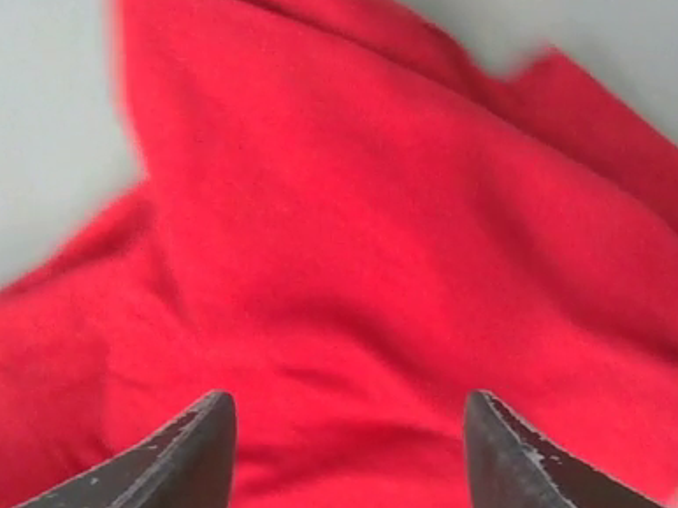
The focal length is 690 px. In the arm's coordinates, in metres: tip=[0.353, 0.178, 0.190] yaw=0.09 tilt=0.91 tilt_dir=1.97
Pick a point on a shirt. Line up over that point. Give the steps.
Shirt: pixel (383, 234)
Spot straight below the gripper: (483, 349)
Error right in the image ~ -0.041 m
Error up in the image ~ 0.049 m
Image right, in the arm's axes = (cos(yaw), sin(yaw)) = (cos(0.09), sin(0.09)) = (0.996, 0.090)
Image up, in the arm's axes = (-sin(yaw), cos(yaw)) = (-0.090, 0.996)
Move = error right * image right + error up * image up = -0.041 * (0.996, 0.090) + 0.049 * (-0.090, 0.996) = (-0.045, 0.045) m
Target = tip + move = (0.353, 0.178) + (-0.045, 0.045) = (0.308, 0.223) m
Distance to move = sqrt((-0.045)**2 + 0.045**2) = 0.064 m
Lined up already (within 0.02 m)? 0.064 >= 0.02, so no
